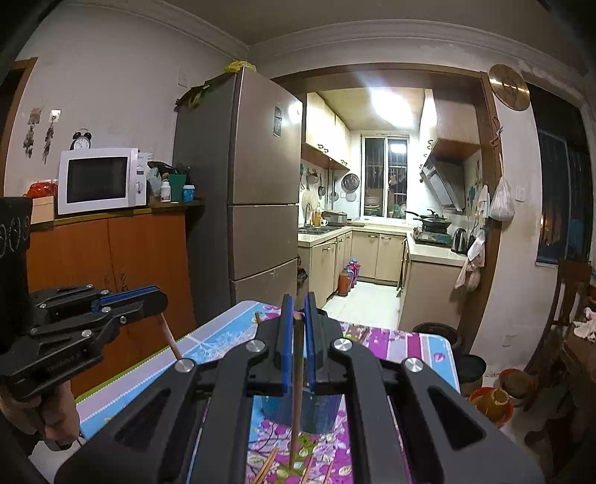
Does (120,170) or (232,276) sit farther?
(232,276)

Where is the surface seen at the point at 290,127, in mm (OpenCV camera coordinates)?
(-51, -690, 1206)

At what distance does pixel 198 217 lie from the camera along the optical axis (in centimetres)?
108.9

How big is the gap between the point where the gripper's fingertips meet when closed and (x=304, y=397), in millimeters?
251

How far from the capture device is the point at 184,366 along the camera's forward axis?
0.062 m

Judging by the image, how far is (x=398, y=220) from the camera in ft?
10.929

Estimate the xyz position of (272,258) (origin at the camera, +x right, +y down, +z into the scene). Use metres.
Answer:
(-0.143, 0.065, 1.229)

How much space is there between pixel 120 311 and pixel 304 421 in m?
0.356

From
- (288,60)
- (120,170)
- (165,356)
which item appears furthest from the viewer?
(288,60)

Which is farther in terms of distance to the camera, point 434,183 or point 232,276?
point 434,183

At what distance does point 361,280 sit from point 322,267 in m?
1.272

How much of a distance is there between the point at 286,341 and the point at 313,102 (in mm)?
2397

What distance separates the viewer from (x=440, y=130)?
125.6cm

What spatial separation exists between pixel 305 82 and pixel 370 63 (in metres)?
0.522

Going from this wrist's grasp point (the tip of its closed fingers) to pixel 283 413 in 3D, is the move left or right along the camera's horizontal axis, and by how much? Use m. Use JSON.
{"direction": "left", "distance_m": 0.029}

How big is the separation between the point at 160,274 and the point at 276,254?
2.055ft

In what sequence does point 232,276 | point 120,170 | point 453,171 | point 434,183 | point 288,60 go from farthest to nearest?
point 434,183, point 453,171, point 288,60, point 232,276, point 120,170

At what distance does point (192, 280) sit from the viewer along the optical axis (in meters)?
1.190

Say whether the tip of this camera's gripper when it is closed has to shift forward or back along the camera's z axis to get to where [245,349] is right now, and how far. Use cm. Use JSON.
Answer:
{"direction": "back", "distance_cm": 5.4}

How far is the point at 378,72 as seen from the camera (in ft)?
3.756

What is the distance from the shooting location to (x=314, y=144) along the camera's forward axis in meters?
2.050

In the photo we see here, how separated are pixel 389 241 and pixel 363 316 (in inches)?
46.86

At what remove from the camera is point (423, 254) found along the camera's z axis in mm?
1491

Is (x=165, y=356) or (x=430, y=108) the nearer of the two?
(x=165, y=356)

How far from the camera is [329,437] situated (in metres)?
0.305

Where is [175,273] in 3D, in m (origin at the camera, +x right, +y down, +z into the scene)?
(-0.594, 0.128, 0.980)

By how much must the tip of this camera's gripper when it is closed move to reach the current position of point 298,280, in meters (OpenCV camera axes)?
(-0.009, 0.242, 1.750)
